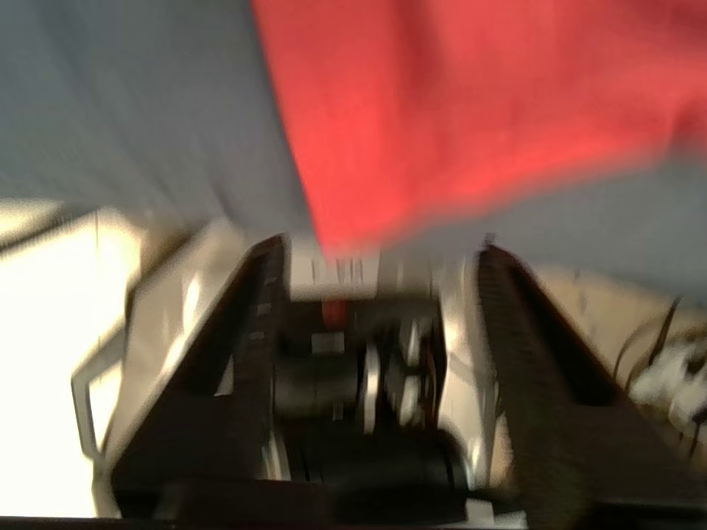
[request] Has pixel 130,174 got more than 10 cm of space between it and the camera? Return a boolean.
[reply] True
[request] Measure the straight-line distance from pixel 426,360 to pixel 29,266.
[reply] 60.4 cm.
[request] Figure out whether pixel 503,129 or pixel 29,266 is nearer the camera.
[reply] Pixel 503,129.
